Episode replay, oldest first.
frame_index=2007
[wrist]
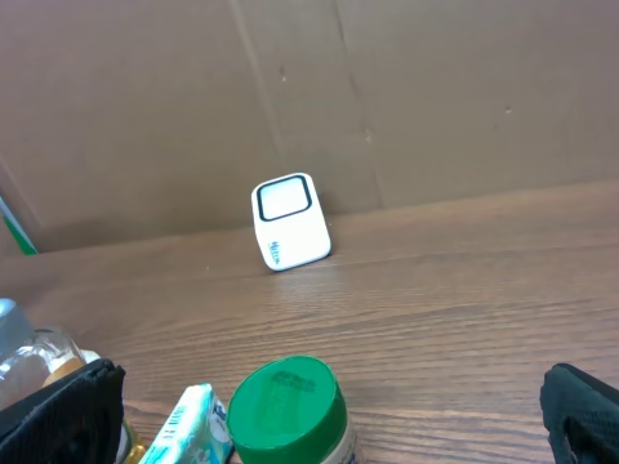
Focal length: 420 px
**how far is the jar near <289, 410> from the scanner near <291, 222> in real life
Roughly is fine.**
13 inches

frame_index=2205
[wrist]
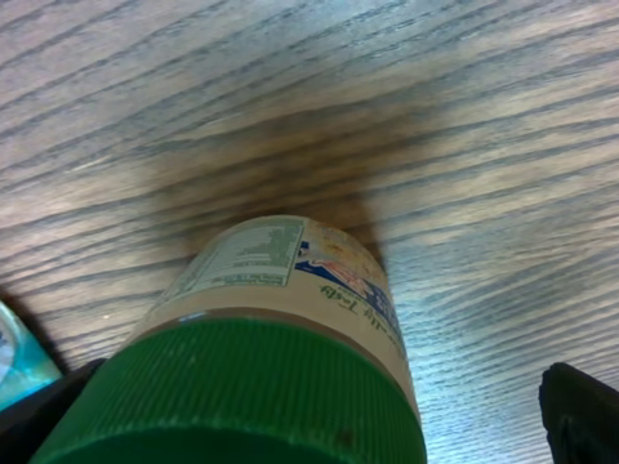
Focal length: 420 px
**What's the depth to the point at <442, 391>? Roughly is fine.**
6 inches

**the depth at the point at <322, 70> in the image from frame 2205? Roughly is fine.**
5 inches

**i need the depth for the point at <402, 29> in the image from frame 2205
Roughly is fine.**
4 inches

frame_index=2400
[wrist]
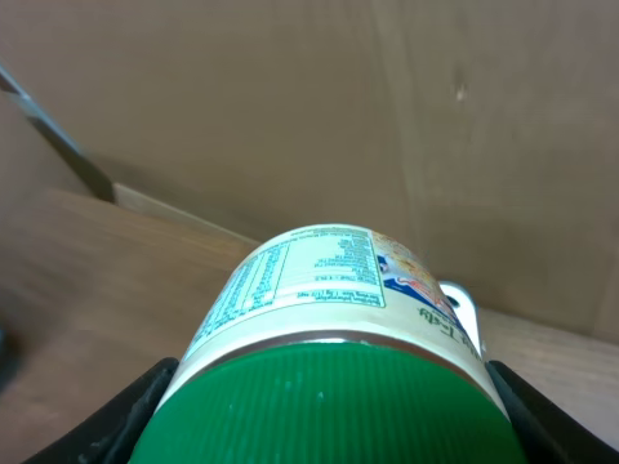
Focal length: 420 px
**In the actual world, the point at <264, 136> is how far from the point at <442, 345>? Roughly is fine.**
13 inches

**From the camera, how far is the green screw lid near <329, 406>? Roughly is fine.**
2 inches

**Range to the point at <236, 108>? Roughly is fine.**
15 inches

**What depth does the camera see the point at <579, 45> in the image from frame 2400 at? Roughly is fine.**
7 inches

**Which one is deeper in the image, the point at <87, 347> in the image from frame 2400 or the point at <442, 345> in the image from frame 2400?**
the point at <87, 347> in the image from frame 2400

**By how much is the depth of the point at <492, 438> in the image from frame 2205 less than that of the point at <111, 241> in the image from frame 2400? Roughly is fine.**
19 inches

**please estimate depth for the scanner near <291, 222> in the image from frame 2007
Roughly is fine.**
21 inches

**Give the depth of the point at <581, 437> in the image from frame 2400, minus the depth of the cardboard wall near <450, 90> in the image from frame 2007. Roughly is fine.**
-19 inches

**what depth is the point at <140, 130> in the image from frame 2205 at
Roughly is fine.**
5 inches

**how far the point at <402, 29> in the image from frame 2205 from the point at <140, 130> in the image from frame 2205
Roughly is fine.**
3 inches

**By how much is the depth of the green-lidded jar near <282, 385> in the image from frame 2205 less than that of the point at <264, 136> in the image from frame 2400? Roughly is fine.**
12 inches

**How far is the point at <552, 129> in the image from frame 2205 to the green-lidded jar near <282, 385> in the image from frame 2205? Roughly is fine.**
4 inches

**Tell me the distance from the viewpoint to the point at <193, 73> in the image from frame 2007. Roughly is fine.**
26 inches

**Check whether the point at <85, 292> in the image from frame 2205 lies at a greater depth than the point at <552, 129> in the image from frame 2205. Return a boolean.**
true

